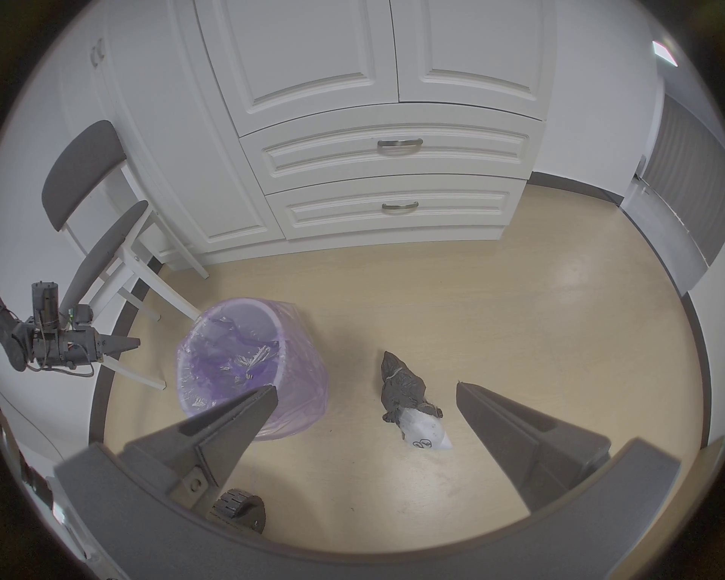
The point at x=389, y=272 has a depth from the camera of 628 mm.
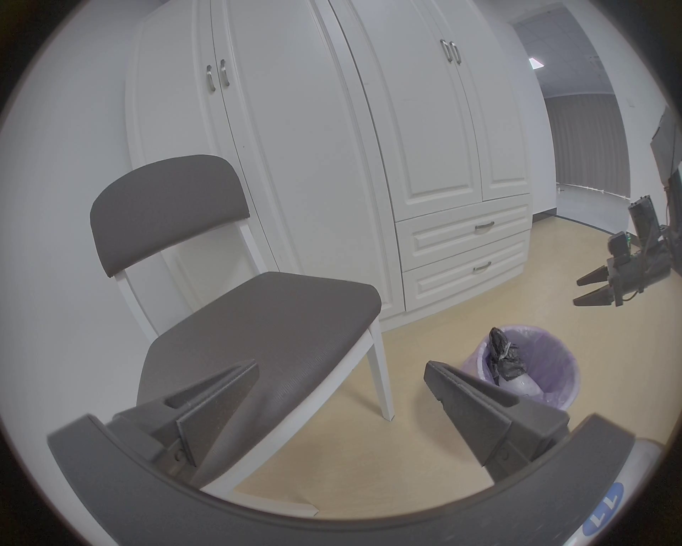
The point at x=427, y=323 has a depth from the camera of 734 mm.
